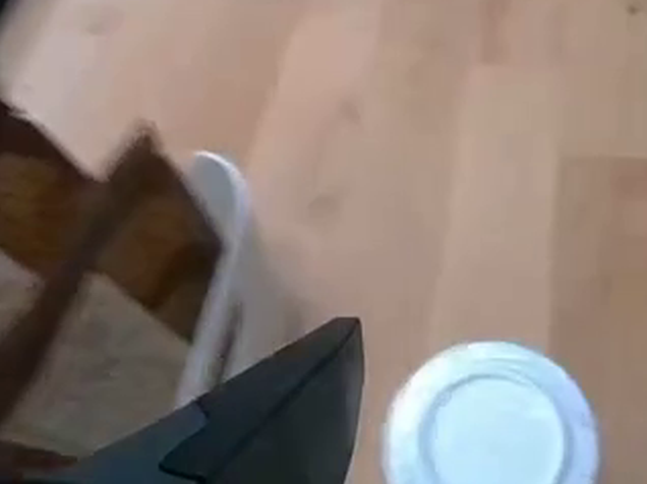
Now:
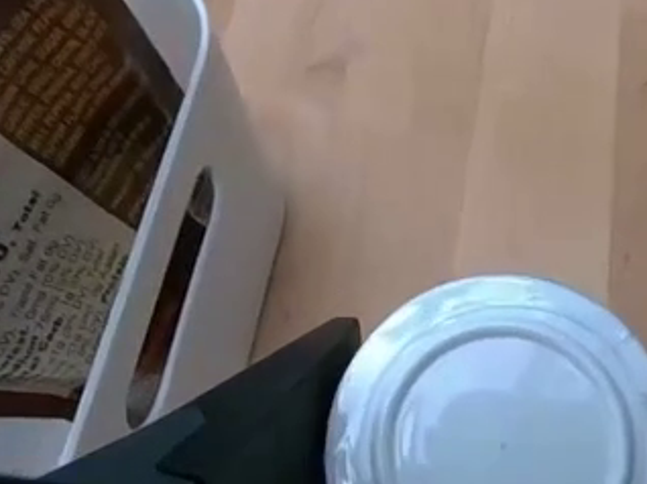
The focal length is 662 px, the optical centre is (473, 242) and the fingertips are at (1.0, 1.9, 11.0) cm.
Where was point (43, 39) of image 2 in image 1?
[143, 224]
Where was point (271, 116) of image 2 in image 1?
[280, 242]
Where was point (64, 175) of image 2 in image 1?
[151, 310]
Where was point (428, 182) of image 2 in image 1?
[406, 290]
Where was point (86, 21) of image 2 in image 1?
[168, 208]
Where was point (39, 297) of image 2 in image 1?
[127, 394]
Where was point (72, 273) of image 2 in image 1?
[148, 376]
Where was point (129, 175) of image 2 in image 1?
[187, 305]
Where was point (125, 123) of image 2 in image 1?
[184, 269]
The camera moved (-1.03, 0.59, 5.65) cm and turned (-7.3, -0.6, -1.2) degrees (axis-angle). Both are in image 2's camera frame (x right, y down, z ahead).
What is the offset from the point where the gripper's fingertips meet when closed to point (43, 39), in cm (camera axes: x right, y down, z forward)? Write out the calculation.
Same point in image 1: (143, 224)
Lens distortion: small
With the camera's turn undone = (143, 224) rotated by (7.3, 0.6, 1.2) degrees = (149, 132)
Parallax in x = 149 − 43 = 106 px
Pixels from centre = 149 − 473 = -324 px
Depth = (focal length × move right − pixels from centre × move ahead) ÷ parallax = (662 × (-1.03) − (-324) × 5.65) ÷ 106 = (-681.86 − (-1830.6)) ÷ 106 = 1148.74 ÷ 106 = 10.8 cm
Right of the camera = (x − centre x) × depth ÷ focal length = (43 − 473) × 10.8 ÷ 662 = -7.0 cm
Down from the camera = (y − centre y) × depth ÷ focal length = (39 − 242) × 10.8 ÷ 662 = -3.3 cm
From the fingertips = (right, down, depth) − fingertips = (-7.0, -3.3, 10.8) − (1.0, 1.9, 11.0) = (-8.0, -5.2, -0.2) cm
Between the fingers? no
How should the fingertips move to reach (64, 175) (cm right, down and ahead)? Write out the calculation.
Same point in image 1: (151, 310)
Lens distortion: small
With the camera's turn undone = (151, 310) rotated by (7.3, 0.6, 1.2) degrees = (160, 219)
Parallax in x = 160 − 64 = 96 px
Pixels from centre = 160 − 473 = -313 px
Depth = (focal length × move right − pixels from centre × move ahead) ÷ parallax = (662 × (-1.03) − (-313) × 5.65) ÷ 96 = (-681.86 − (-1768.45)) ÷ 96 = 1086.59 ÷ 96 = 11.3 cm
Right of the camera = (x − centre x) × depth ÷ focal length = (64 − 473) × 11.3 ÷ 662 = -7.0 cm
Down from the camera = (y − centre y) × depth ÷ focal length = (175 − 242) × 11.3 ÷ 662 = -1.1 cm
From the fingertips = (right, down, depth) − fingertips = (-7.0, -1.1, 11.3) − (1.0, 1.9, 11.0) = (-8.0, -3.0, 0.3) cm
Between the fingers? no
